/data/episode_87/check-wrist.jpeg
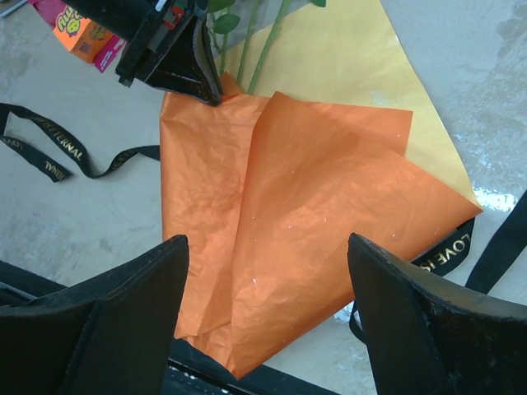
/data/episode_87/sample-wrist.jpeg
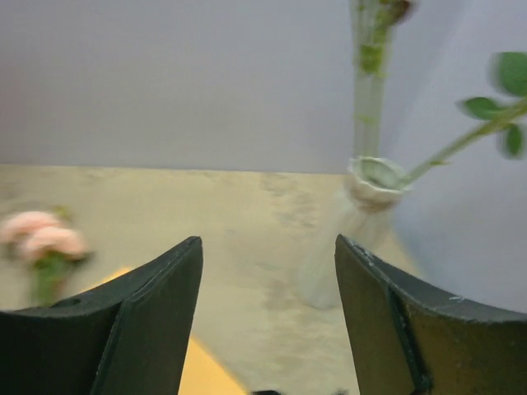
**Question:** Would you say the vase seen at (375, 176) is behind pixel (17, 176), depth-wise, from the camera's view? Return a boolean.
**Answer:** False

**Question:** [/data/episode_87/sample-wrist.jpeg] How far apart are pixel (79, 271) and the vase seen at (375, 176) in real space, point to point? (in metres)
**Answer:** 0.426 m.

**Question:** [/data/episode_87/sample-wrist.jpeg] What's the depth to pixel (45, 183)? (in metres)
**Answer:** 0.560 m.

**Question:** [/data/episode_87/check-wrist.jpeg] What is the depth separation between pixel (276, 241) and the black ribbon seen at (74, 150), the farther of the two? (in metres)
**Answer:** 0.155 m.

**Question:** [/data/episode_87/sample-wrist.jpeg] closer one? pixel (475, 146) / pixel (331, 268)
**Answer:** Pixel (331, 268).

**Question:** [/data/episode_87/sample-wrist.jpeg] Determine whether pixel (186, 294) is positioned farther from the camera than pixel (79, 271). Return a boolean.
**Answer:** False

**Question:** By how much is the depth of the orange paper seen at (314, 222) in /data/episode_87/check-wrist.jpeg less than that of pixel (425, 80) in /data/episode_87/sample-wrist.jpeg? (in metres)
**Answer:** 0.391 m.

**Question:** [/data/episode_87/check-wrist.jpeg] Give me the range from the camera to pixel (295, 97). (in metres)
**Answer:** 0.351 m.

